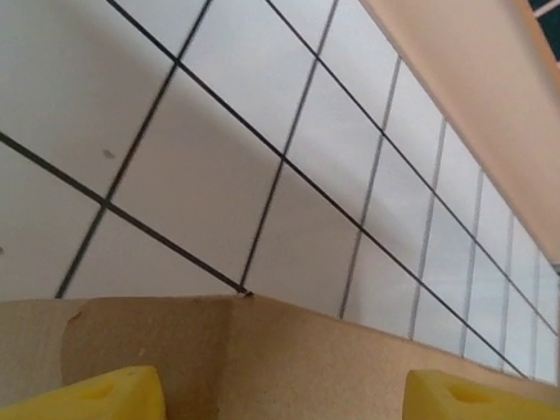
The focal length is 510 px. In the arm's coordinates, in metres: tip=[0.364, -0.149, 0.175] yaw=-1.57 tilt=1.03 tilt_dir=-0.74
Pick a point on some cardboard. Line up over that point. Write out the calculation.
Cardboard: pixel (283, 392)
Where the gripper would land: (271, 392)
Error right in the image ≈ 0.003 m
Error up in the image ≈ -0.001 m
Image right, in the arm's axes = (cos(yaw), sin(yaw)) = (cos(-1.57), sin(-1.57)) = (0.001, -1.000)
Image up, in the arm's axes = (-sin(yaw), cos(yaw)) = (1.000, 0.001)
Move = error right × image right + error up × image up = 0.003 × (0.001, -1.000) + (-0.001) × (1.000, 0.001) = (-0.001, -0.003) m
Goal = tip + move = (0.364, -0.149) + (-0.001, -0.003) = (0.363, -0.152) m
Length of the move = √((-0.001)² + (-0.003)²) = 0.003 m
Already lined up (within 0.02 m)? 0.003 < 0.02, so yes
